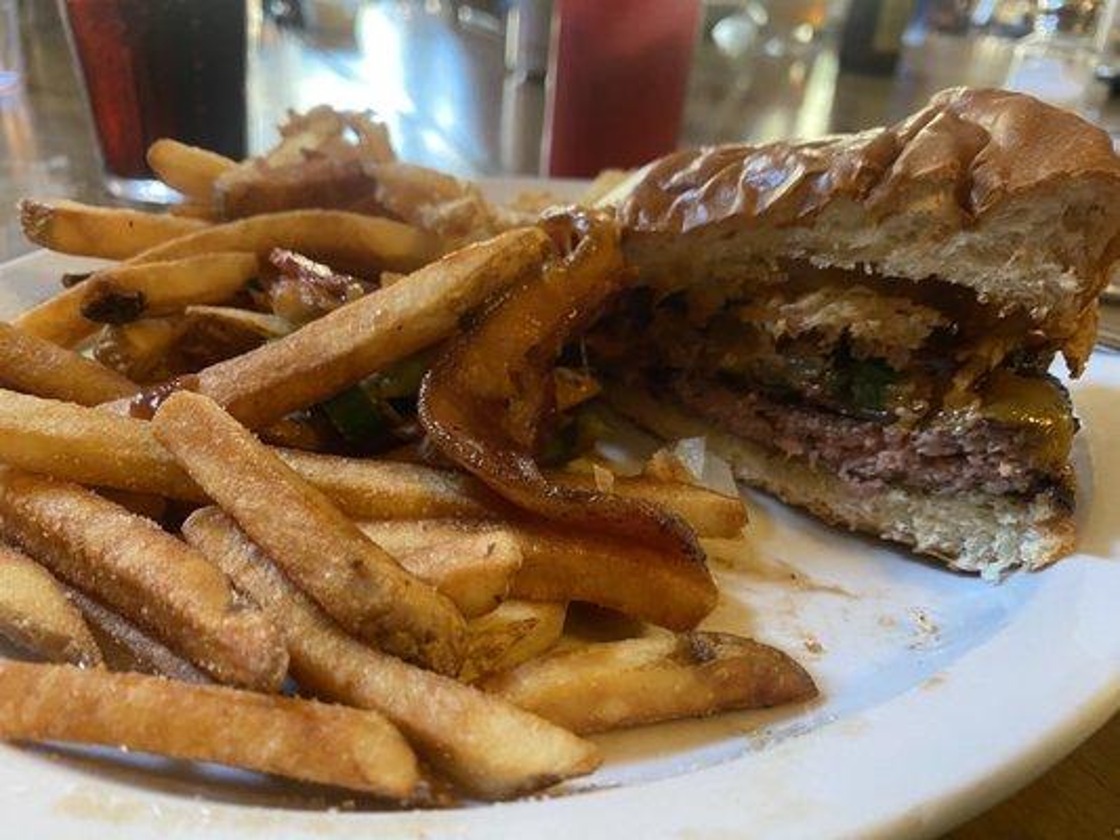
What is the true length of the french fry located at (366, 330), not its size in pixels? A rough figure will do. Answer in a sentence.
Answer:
The longest visible dimension of the french fry located at (366, 330) is 0.09 m.
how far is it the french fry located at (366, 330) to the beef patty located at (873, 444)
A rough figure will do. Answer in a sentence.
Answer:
As the crow flies, the french fry located at (366, 330) to the beef patty located at (873, 444) is 0.11 m.
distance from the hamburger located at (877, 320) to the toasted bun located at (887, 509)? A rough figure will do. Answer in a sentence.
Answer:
The distance from the hamburger located at (877, 320) to the toasted bun located at (887, 509) is 0.04 m.
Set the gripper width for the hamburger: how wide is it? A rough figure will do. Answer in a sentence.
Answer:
From the image, the width of the hamburger is estimated at 0.10 m.
